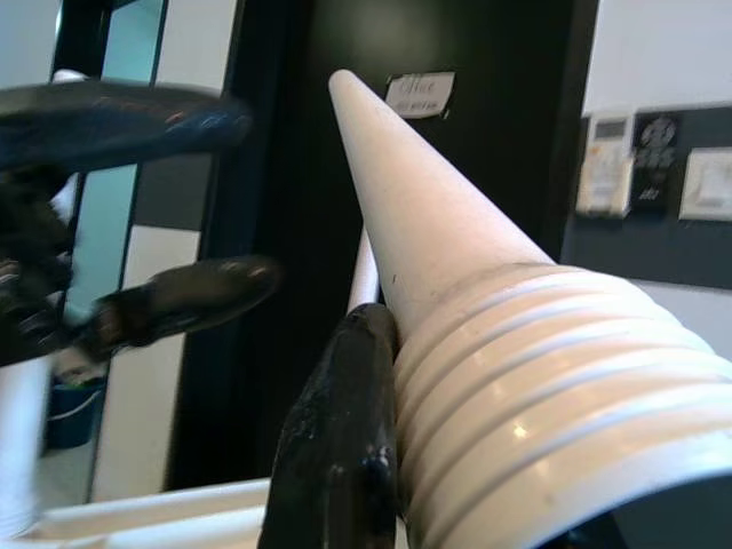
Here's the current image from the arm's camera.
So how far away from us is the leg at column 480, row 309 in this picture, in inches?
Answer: 2.6
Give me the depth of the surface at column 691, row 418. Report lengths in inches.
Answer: 2.4
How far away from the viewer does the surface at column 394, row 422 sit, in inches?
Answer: 2.5
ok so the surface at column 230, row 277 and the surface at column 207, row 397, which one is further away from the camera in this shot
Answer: surface at column 207, row 397
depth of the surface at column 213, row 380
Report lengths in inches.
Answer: 38.4
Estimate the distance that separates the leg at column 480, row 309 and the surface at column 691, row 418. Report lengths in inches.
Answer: 1.2
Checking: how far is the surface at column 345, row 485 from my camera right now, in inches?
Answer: 2.3
